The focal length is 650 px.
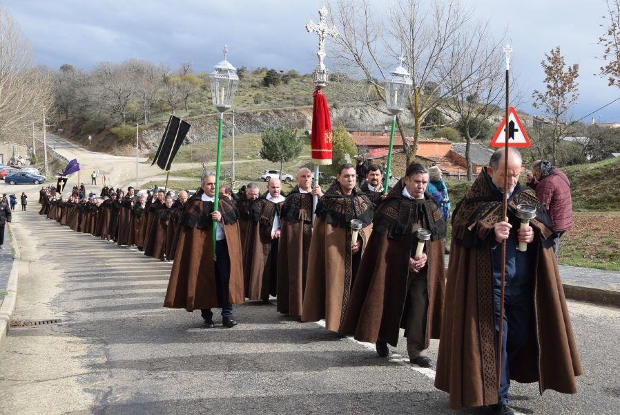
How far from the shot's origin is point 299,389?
18.7 feet

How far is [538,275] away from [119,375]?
13.3 feet

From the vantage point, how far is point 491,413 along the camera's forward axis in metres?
4.91

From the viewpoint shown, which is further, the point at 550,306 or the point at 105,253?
the point at 105,253

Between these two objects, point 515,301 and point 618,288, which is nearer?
point 515,301

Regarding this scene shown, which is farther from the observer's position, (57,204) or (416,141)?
(57,204)

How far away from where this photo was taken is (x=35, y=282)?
13805 mm

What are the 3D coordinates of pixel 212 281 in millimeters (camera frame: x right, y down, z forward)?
(-1231, 942, 8266)

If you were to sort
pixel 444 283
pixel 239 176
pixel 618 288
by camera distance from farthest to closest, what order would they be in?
pixel 239 176, pixel 618 288, pixel 444 283

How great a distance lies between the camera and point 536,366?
4.87m

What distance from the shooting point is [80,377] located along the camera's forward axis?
634 cm

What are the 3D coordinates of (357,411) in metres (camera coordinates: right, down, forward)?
(0.37, 1.60, 5.14)

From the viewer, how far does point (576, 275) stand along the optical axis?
11453 mm

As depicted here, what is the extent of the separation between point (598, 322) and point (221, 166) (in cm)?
6251

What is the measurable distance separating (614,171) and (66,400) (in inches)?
745

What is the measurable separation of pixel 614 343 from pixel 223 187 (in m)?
7.35

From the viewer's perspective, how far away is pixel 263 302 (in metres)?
10.4

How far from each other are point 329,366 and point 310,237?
3203 millimetres

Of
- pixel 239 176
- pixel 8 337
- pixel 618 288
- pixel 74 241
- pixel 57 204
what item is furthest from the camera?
pixel 239 176

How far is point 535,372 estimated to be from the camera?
496cm

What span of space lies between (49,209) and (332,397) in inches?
1924

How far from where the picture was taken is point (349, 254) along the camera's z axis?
760 cm

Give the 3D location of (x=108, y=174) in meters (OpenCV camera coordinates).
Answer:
(-22.22, -3.62, 71.94)
